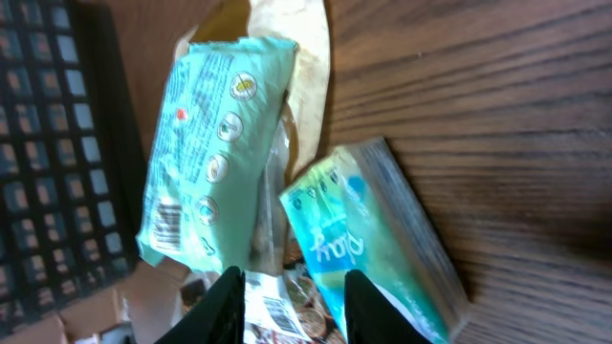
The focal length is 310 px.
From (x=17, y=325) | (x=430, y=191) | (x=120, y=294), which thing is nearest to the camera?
(x=430, y=191)

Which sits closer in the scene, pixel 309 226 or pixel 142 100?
pixel 309 226

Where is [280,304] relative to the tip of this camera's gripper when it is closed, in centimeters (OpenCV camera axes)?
(-1.0, 2.8, 5.0)

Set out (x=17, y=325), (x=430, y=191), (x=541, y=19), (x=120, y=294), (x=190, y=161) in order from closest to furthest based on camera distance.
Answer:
(x=541, y=19)
(x=430, y=191)
(x=190, y=161)
(x=17, y=325)
(x=120, y=294)

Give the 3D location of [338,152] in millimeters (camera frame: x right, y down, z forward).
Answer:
(13, -7, 115)

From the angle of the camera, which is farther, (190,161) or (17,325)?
(17,325)

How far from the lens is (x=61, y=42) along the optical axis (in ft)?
1.064

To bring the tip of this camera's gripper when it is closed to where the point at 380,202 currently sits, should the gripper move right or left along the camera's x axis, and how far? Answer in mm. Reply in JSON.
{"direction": "right", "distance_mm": 27}

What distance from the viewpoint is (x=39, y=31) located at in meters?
0.313

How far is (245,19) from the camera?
158mm

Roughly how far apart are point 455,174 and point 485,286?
41mm

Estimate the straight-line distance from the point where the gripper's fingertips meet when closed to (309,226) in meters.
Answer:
0.036

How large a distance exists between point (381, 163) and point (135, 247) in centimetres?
34.5

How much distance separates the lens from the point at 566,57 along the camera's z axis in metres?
0.083

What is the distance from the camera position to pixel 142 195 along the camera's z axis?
37.5cm

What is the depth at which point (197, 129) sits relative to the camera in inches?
5.65

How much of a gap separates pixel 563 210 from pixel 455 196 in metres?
0.030

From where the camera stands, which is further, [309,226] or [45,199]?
[45,199]

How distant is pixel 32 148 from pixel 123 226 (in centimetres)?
11.7

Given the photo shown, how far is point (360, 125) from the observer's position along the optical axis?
0.136 meters

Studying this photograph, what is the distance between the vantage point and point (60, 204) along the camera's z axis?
30.8cm

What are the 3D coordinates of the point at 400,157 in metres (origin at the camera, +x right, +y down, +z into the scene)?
(0.039, -0.005, 0.124)

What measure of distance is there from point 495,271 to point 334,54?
107mm

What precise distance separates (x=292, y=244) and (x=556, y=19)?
0.125 m

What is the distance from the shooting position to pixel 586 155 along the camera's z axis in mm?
83

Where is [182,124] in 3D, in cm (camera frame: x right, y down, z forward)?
(-6.1, -2.3, 15.6)

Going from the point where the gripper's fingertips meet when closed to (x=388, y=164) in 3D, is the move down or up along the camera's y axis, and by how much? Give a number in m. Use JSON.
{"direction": "up", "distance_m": 0.037}
